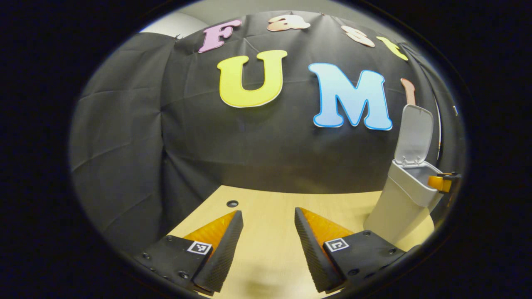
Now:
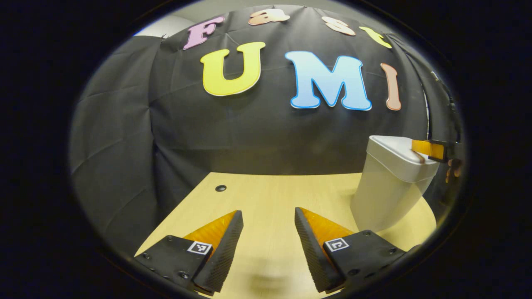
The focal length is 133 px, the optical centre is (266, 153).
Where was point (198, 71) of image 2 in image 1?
[214, 77]
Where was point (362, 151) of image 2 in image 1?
[379, 172]
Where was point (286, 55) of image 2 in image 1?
[310, 66]
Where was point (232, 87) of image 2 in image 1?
[251, 98]
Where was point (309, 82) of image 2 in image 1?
[334, 98]
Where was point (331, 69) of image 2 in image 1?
[355, 85]
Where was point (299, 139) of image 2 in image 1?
[319, 158]
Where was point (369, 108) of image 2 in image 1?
[390, 127]
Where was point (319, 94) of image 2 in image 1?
[343, 112]
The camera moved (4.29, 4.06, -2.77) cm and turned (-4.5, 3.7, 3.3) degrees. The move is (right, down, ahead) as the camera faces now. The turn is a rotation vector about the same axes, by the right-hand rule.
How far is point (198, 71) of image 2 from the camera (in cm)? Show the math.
Match in image 1: (214, 77)
Lens distortion: too large to triangulate
Depth by eye ≈ 50.7 cm
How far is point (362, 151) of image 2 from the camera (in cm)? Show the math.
Match in image 1: (379, 172)
Lens distortion: too large to triangulate
Depth by eye ≈ 53.9 cm
